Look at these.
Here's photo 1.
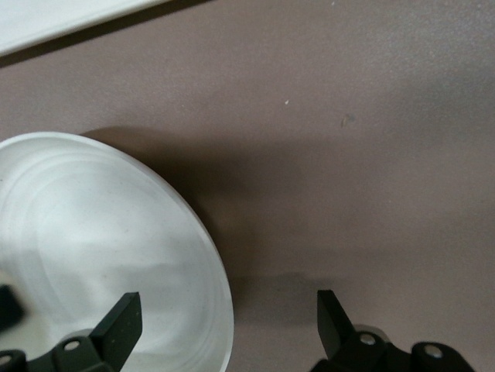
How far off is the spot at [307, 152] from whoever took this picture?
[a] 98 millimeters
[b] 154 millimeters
[b]
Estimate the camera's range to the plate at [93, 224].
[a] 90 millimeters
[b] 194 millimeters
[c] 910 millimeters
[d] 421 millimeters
[b]
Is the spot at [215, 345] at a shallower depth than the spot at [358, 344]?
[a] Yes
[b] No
[b]
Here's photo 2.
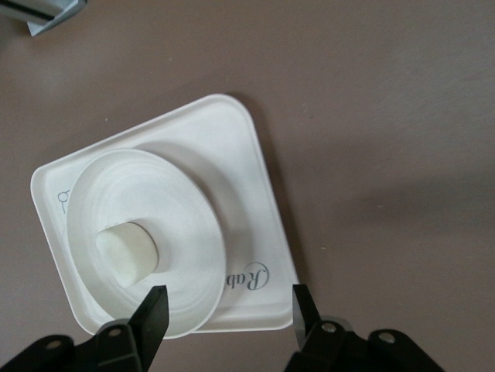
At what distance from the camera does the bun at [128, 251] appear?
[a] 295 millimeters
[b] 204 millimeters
[a]
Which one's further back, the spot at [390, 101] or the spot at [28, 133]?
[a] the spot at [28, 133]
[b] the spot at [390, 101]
[a]
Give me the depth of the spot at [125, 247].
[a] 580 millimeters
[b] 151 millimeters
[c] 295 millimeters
[c]
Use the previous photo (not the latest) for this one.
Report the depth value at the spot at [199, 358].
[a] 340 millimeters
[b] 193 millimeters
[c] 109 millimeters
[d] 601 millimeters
[b]
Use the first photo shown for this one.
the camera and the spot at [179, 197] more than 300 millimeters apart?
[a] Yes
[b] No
[b]
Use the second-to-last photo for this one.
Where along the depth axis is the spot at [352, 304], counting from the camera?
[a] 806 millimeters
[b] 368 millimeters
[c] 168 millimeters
[c]
